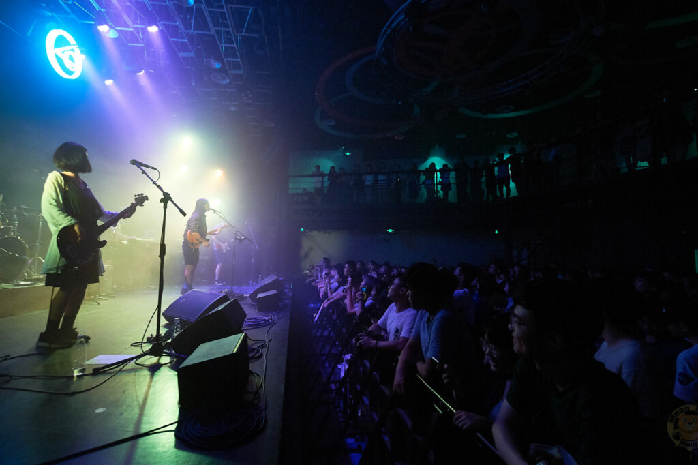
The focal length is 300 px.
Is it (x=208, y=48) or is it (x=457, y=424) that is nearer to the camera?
(x=457, y=424)

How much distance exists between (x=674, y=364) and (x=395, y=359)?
83.0 inches

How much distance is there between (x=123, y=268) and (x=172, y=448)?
787cm

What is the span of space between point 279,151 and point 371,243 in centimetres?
621

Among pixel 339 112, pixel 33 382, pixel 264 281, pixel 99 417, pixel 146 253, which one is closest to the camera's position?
pixel 99 417

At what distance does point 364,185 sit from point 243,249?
210 inches

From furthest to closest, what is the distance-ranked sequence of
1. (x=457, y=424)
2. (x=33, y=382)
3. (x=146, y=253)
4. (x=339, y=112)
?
(x=339, y=112)
(x=146, y=253)
(x=33, y=382)
(x=457, y=424)

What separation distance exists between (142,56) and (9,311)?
615 centimetres

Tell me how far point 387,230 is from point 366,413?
40.2 ft

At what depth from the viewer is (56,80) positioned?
635cm

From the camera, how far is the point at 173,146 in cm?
1039

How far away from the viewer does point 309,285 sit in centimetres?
1082

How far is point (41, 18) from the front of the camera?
5.41 meters

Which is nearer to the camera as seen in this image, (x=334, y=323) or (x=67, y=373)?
(x=67, y=373)

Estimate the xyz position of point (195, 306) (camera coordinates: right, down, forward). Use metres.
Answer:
(-1.83, 0.88, 3.54)

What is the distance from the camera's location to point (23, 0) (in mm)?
5043

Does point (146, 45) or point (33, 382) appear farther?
point (146, 45)

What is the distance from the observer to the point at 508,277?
23.9ft

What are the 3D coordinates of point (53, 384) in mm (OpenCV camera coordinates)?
(-2093, 1074, 2111)

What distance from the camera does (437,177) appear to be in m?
13.2

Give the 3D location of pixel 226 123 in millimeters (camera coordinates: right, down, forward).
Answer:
(-4348, -3864, 10594)

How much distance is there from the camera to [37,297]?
476cm

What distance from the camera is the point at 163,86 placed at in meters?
8.16
